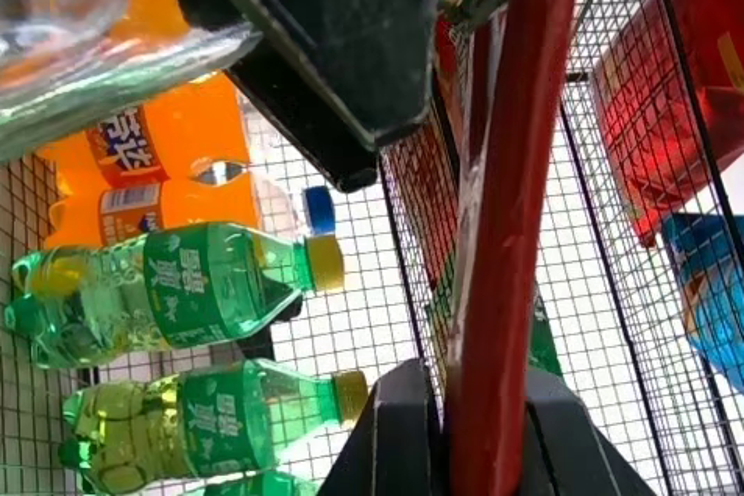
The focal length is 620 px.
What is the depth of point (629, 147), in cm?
38.7
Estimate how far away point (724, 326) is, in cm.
32.1
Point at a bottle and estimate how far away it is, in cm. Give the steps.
Position in the image: (203, 283)
Edges: (6, 318), (342, 261)
Apparent size = √((342 − 6)² + (318 − 261)²) = 341 px
Real size ≈ 16.1 cm
Distance = focal length × real size ÷ apparent size = 620 × 16.1 ÷ 341 = 29.3 cm
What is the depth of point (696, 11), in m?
0.316
